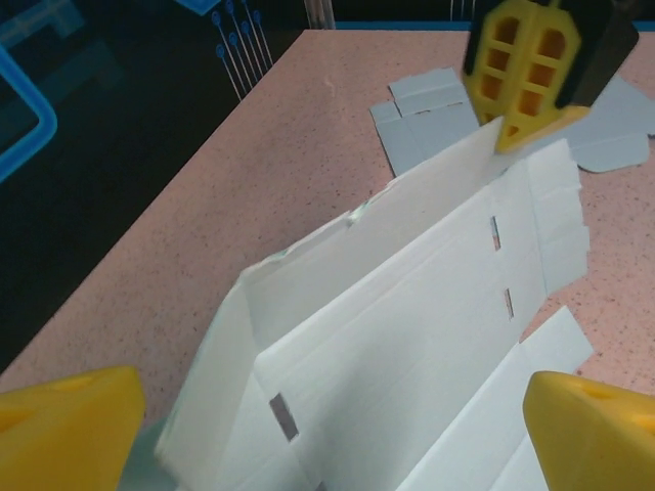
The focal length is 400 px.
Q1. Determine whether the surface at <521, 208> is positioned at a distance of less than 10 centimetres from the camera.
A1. no

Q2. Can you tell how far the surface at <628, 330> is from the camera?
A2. 31.9 centimetres

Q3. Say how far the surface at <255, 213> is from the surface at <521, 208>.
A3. 32.8 centimetres

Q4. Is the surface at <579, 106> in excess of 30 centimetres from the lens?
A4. no

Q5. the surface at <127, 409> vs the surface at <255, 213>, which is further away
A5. the surface at <255, 213>

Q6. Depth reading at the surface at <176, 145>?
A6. 55.6 centimetres

